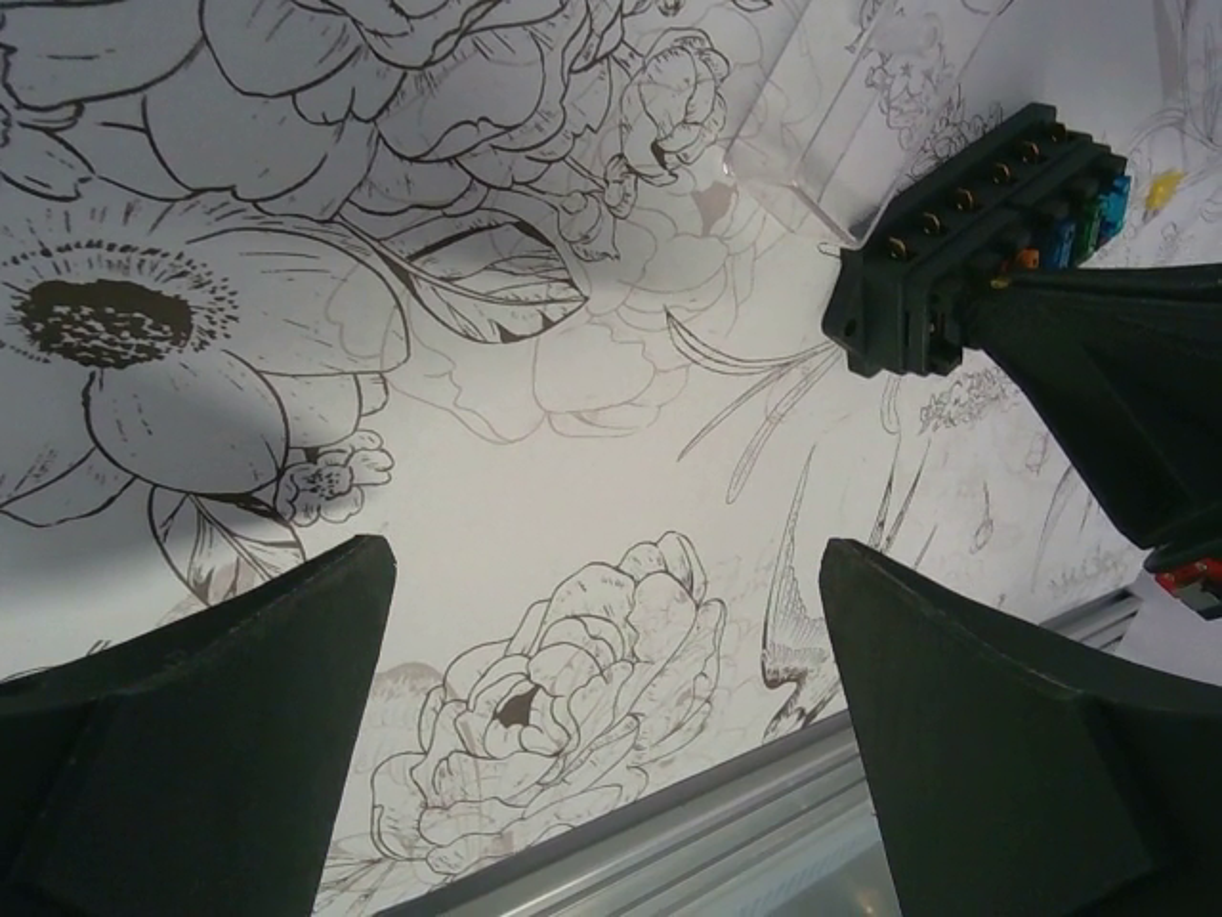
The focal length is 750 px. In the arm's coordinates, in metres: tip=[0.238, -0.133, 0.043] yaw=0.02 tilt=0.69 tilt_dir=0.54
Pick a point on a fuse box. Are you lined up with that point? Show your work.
Fuse box: at (955, 239)
Spot straight below the gripper: (486, 464)
Offset right in the picture: about 0.142 m
Offset up in the picture: about 0.035 m
Picture right, in the arm's axes = (cos(yaw), sin(yaw)) = (cos(0.02), sin(0.02)) = (1.000, 0.020)
Picture up, in the arm's axes = (-sin(yaw), cos(yaw)) = (-0.020, 1.000)
Move = offset right * picture right + offset up * picture up = 0.142 * (1.000, 0.020) + 0.035 * (-0.020, 1.000) = (0.141, 0.038) m
Goal = tip + move = (0.238, -0.133) + (0.141, 0.038) = (0.379, -0.095) m
Distance to move = sqrt(0.141^2 + 0.038^2) = 0.146 m
Lined up (within 0.02 m)? 0.146 >= 0.02, so no
